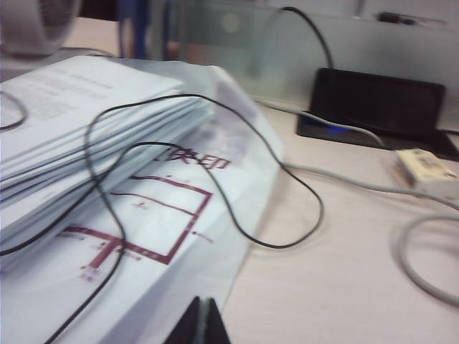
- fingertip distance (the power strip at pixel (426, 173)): 39.4 cm
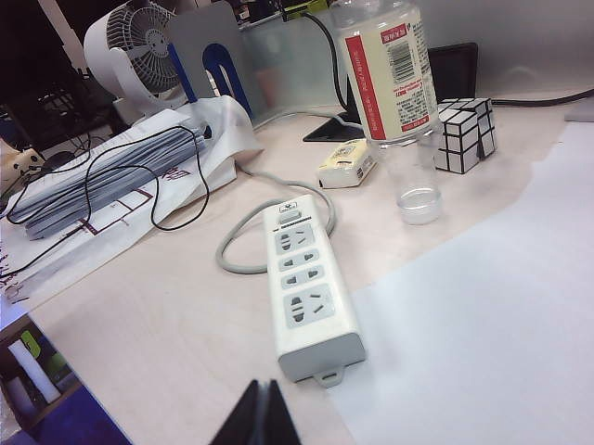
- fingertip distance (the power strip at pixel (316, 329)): 18.0 cm
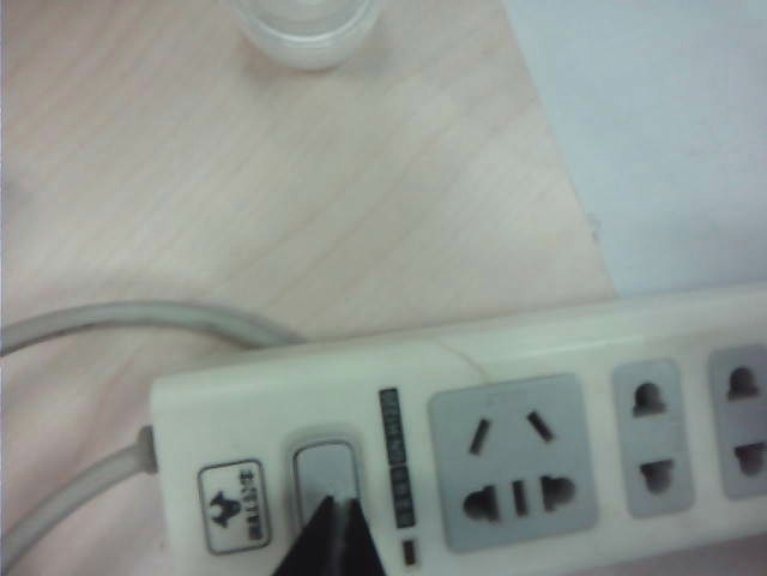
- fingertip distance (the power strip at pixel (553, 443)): 5.0 cm
